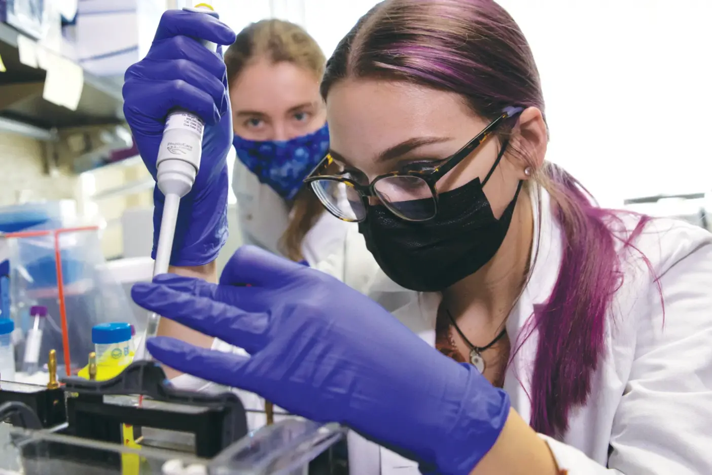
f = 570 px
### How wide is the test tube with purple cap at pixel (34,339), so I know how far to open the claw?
0.015 m

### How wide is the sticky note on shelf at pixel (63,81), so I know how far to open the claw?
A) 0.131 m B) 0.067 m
B

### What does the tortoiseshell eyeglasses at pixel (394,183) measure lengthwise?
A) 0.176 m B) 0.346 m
A

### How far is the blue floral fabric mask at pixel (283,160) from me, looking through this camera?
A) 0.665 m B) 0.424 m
A

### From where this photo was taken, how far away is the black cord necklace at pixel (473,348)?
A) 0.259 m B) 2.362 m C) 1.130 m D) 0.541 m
D

